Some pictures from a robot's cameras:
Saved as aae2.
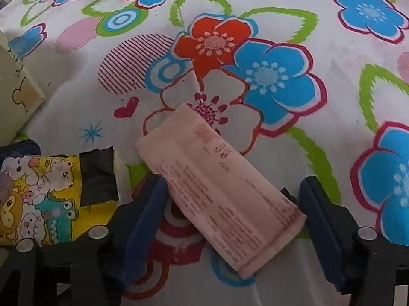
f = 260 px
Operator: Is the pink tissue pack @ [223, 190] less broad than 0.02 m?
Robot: no
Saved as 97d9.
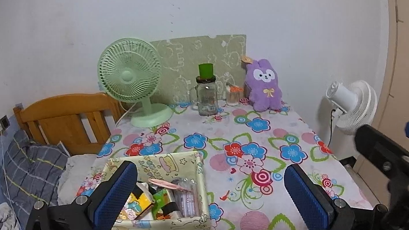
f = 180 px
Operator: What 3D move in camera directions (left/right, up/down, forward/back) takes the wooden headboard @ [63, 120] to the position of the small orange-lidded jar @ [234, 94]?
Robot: 0.90 m to the right, then 0.12 m up, then 0.03 m back
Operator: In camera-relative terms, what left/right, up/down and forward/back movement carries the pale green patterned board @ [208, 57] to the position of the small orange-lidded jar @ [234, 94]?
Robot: 0.10 m to the right, then 0.16 m down, then 0.01 m back
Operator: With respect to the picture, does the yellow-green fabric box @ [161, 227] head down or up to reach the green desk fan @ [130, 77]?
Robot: up
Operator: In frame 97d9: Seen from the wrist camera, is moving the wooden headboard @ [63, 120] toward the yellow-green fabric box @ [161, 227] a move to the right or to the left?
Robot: right
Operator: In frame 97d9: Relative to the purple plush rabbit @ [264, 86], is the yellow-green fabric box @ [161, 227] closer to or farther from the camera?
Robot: closer
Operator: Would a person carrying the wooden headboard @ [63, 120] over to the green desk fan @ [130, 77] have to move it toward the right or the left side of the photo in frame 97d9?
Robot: right
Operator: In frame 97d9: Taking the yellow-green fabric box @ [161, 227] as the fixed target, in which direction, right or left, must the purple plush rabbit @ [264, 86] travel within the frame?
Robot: left
